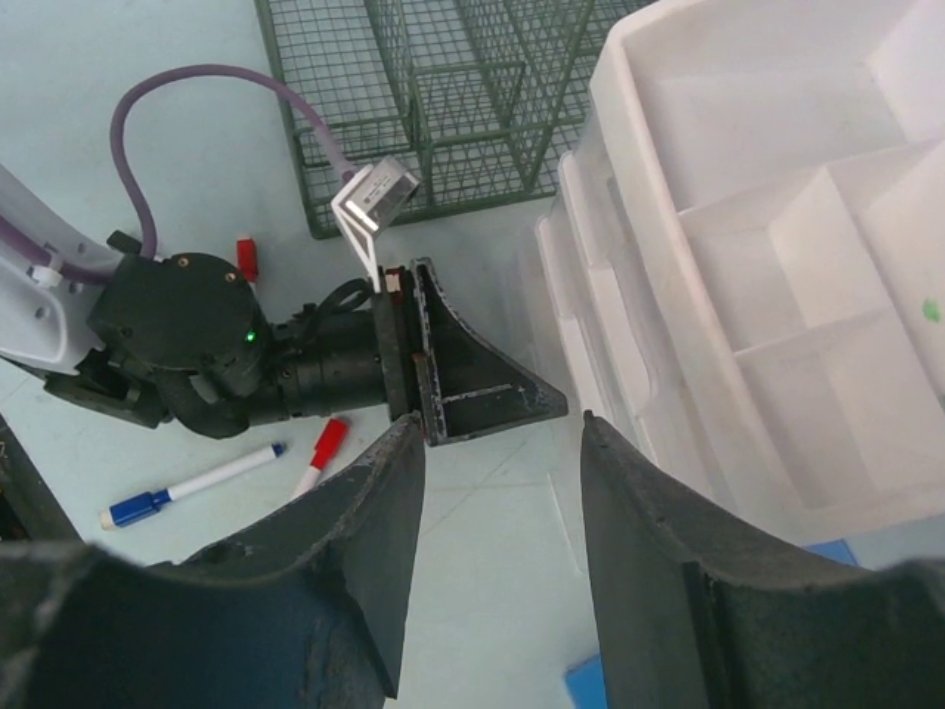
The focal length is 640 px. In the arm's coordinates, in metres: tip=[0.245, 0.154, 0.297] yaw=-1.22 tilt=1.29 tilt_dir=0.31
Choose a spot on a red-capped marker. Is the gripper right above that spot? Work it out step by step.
Red-capped marker: pixel (331, 439)
Going straight down, the gripper lands at: (442, 551)
Error right in the image ≈ -0.076 m
Error up in the image ≈ 0.068 m
Image right, in the arm's axes = (cos(yaw), sin(yaw)) = (cos(-1.22), sin(-1.22)) = (0.344, -0.939)
Image up, in the arm's axes = (-sin(yaw), cos(yaw)) = (0.939, 0.344)
Move = error right * image right + error up * image up = -0.076 * (0.344, -0.939) + 0.068 * (0.939, 0.344) = (0.038, 0.095) m
Goal = tip + move = (0.245, 0.154) + (0.038, 0.095) = (0.283, 0.249) m
Distance to move = sqrt(0.038^2 + 0.095^2) = 0.102 m
Lined up (within 0.02 m)? 0.102 >= 0.02, so no
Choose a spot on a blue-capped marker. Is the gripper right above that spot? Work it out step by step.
Blue-capped marker: pixel (145, 502)
Going straight down, the gripper lands at: (442, 551)
Error right in the image ≈ -0.184 m
Error up in the image ≈ 0.025 m
Image right, in the arm's axes = (cos(yaw), sin(yaw)) = (cos(-1.22), sin(-1.22)) = (0.344, -0.939)
Image up, in the arm's axes = (-sin(yaw), cos(yaw)) = (0.939, 0.344)
Move = error right * image right + error up * image up = -0.184 * (0.344, -0.939) + 0.025 * (0.939, 0.344) = (-0.040, 0.181) m
Goal = tip + move = (0.245, 0.154) + (-0.040, 0.181) = (0.205, 0.335) m
Distance to move = sqrt((-0.040)^2 + 0.181^2) = 0.185 m
Lined up (within 0.02 m)? 0.185 >= 0.02, so no
